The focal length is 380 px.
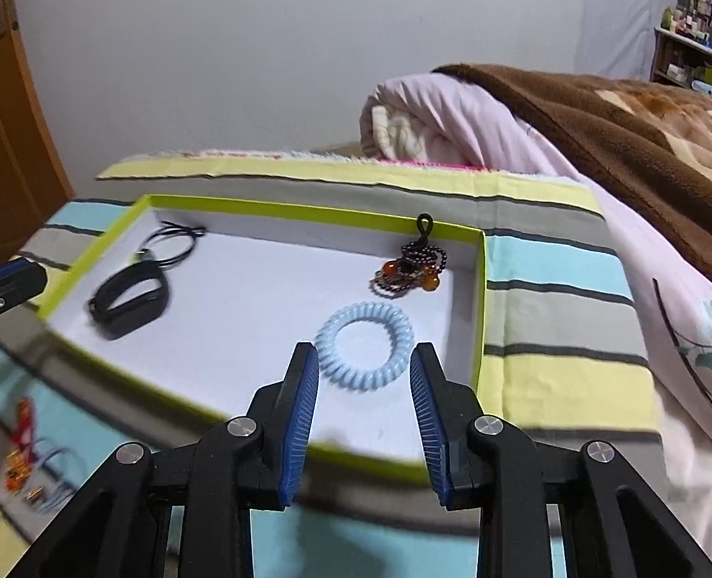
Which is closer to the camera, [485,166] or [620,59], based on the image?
[485,166]

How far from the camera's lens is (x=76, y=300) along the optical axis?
22.9 centimetres

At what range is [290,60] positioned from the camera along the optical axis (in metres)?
1.042

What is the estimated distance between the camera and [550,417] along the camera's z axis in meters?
0.167

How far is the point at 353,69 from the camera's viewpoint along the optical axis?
3.669 ft

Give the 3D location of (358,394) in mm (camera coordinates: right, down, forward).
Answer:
(1, 54, 190)

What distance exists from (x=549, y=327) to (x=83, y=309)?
32.7cm

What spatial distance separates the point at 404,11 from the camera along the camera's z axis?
1001 millimetres

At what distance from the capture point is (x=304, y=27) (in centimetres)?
97.2

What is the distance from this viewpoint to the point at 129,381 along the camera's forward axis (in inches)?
6.77

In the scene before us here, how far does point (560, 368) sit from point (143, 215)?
0.333 m

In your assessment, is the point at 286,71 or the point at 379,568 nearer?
the point at 379,568

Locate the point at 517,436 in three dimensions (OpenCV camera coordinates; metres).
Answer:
(0.035, 0.033, 0.073)

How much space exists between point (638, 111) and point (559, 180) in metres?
0.439

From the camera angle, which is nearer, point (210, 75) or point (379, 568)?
point (379, 568)

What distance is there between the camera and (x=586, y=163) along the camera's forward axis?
1.365ft

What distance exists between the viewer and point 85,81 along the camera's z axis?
0.853 metres

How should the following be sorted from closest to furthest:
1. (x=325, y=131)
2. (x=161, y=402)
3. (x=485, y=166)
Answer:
(x=161, y=402) → (x=485, y=166) → (x=325, y=131)

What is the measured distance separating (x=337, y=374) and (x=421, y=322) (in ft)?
0.197

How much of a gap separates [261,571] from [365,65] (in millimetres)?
1325

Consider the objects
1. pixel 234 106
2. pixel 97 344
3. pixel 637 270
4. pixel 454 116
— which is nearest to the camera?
pixel 97 344

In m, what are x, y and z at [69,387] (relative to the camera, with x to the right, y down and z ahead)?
(-0.191, 0.070, 0.193)

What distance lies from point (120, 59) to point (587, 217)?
1.286 m
